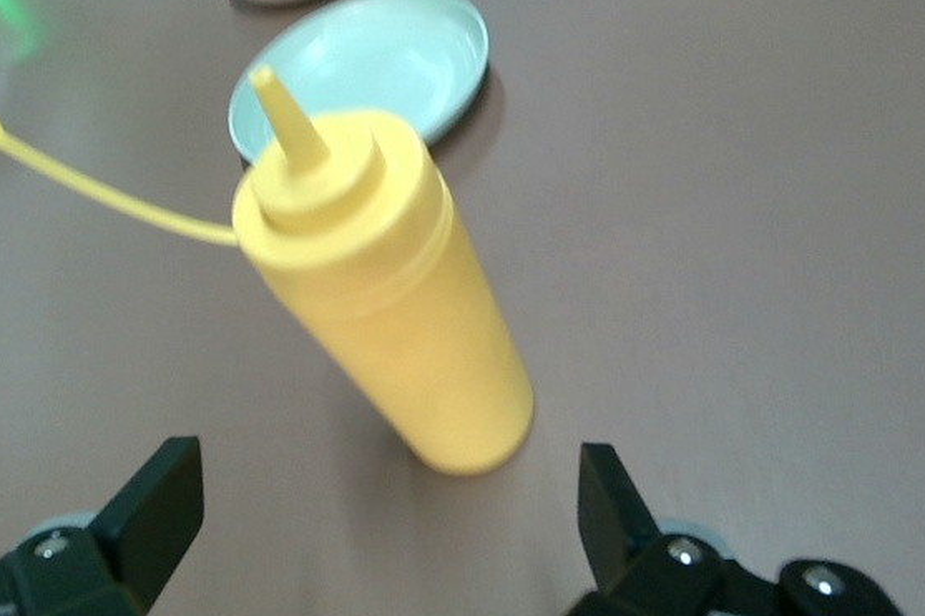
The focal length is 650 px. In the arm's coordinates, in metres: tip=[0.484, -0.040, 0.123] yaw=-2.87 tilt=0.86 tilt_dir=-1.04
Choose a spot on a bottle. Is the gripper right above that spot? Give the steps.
Bottle: pixel (386, 304)
Going straight down, the gripper lands at: (504, 568)
Error right in the picture ≈ -0.001 m
Error up in the picture ≈ 0.041 m
Picture right, in the arm's axes = (cos(yaw), sin(yaw)) = (cos(-2.87), sin(-2.87)) = (-0.963, -0.268)
Picture up, in the arm's axes = (-sin(yaw), cos(yaw)) = (0.268, -0.963)
Move = error right * picture right + error up * picture up = -0.001 * (-0.963, -0.268) + 0.041 * (0.268, -0.963) = (0.012, -0.039) m
New position = tip + move = (0.484, -0.040) + (0.012, -0.039) = (0.496, -0.079) m
Distance to move = sqrt(0.012^2 + (-0.039)^2) = 0.041 m
Lined up (within 0.02 m)? 0.041 >= 0.02, so no
